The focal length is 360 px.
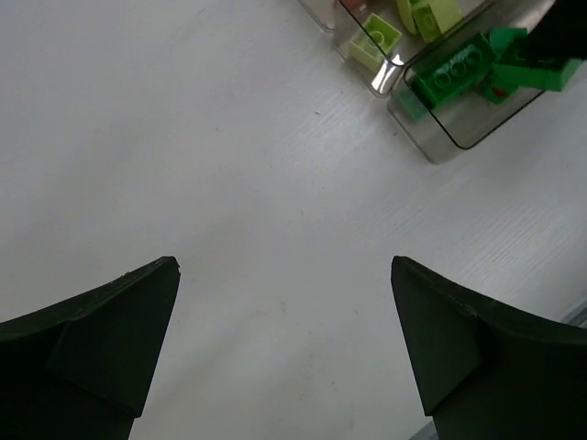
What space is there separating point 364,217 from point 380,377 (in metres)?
0.14

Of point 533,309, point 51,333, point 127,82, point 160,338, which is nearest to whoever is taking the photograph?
point 51,333

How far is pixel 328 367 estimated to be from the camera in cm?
31.9

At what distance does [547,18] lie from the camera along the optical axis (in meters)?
0.20

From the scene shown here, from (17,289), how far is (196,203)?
18.7cm

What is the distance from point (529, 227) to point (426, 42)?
191 millimetres

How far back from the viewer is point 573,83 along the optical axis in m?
0.32

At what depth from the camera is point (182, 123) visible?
0.33m

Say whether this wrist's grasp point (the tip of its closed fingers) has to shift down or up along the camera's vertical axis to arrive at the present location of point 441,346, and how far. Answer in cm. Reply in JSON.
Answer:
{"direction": "down", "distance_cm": 1.8}

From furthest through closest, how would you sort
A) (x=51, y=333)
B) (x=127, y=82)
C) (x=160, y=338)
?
(x=127, y=82) → (x=160, y=338) → (x=51, y=333)

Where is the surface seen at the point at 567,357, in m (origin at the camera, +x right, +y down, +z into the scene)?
(0.041, 0.020, 0.053)

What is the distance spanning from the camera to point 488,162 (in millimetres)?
322

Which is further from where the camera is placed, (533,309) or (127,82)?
(127,82)

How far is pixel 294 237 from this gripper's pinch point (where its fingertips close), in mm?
176

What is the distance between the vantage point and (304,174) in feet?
1.07

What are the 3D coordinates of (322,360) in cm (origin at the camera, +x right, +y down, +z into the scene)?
(2.3, 12.1, 31.9)

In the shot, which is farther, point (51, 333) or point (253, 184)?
point (253, 184)

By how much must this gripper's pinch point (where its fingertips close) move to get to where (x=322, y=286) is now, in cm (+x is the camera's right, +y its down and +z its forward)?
(2.9, 3.9, 17.3)

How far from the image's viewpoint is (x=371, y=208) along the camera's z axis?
0.32 meters

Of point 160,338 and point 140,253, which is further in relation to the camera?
point 140,253

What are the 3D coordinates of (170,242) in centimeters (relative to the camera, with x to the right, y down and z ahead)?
(-11.5, 1.6, 32.8)

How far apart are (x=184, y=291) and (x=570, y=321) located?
0.34m

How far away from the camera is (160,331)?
0.434ft

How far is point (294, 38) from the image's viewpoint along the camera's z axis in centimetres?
33.3

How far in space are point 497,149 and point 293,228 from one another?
0.20 meters

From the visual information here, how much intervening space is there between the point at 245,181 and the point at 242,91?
0.276ft

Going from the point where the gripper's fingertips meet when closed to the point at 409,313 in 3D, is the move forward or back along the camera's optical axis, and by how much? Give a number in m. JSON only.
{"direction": "back", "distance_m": 0.022}
